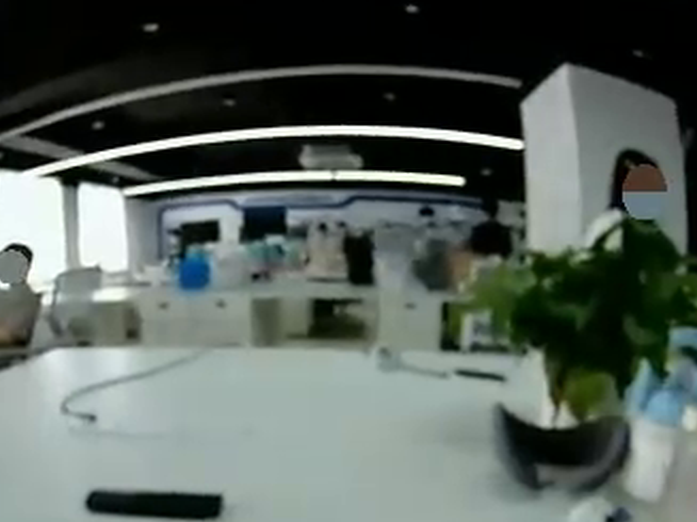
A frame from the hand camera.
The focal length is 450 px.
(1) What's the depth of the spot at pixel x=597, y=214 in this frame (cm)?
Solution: around 281.4 centimeters
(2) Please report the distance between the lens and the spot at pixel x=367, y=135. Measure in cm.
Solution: around 563.4 centimeters
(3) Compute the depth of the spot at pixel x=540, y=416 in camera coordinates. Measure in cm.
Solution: around 68.4 centimeters
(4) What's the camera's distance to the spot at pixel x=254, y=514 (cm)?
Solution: around 38.2 centimeters
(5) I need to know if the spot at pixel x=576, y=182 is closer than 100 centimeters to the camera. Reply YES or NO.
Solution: NO
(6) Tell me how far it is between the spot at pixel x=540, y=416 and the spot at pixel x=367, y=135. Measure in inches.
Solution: around 208.2 inches
